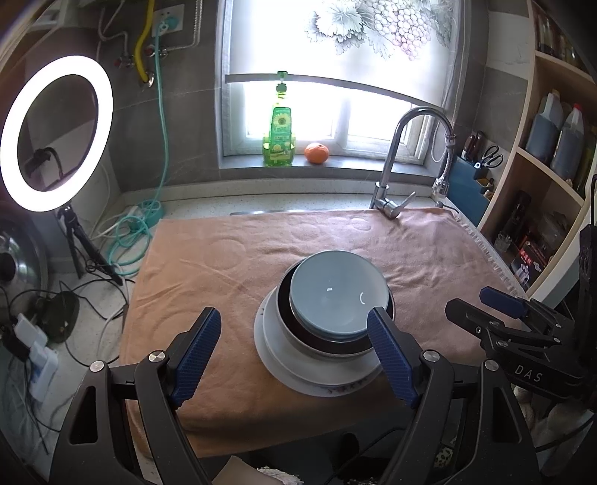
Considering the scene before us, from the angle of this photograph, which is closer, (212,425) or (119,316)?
(212,425)

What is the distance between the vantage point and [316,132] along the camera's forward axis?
73.2 cm

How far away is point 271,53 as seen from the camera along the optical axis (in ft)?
1.523

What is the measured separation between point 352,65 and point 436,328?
2.356 ft

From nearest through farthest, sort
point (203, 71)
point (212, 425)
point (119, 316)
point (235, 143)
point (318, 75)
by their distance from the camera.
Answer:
point (212, 425), point (119, 316), point (203, 71), point (318, 75), point (235, 143)

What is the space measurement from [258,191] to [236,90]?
1.105 feet

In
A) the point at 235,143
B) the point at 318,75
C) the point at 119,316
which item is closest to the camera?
the point at 119,316

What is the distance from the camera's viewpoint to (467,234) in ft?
1.867

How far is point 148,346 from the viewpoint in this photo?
0.281 meters

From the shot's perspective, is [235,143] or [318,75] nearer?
[318,75]

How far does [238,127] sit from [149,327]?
626 millimetres

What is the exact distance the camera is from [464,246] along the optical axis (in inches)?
20.39

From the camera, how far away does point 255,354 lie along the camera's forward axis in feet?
0.978

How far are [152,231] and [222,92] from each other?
45.5 centimetres

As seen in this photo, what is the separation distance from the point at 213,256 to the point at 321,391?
1.030 ft

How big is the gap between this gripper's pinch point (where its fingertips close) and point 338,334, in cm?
10.3

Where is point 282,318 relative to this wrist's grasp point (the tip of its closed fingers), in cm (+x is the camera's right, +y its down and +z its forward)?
(-1.2, 3.9, 10.3)

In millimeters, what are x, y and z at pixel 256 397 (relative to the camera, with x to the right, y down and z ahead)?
(-49, 196, 253)

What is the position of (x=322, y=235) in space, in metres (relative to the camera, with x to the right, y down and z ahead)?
(0.061, -0.027, 0.500)

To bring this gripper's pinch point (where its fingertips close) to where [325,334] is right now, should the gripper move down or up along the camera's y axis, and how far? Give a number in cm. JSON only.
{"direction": "down", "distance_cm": 5.0}

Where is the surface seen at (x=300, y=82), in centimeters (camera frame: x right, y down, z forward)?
(1.7, -48.3, 54.4)

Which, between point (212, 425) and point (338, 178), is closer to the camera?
point (212, 425)

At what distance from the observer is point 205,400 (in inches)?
9.47

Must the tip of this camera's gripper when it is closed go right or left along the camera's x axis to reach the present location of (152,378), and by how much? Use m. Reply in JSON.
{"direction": "left", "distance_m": 0.051}

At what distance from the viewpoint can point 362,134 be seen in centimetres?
79.8

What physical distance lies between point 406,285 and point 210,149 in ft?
1.967

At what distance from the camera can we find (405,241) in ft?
1.667
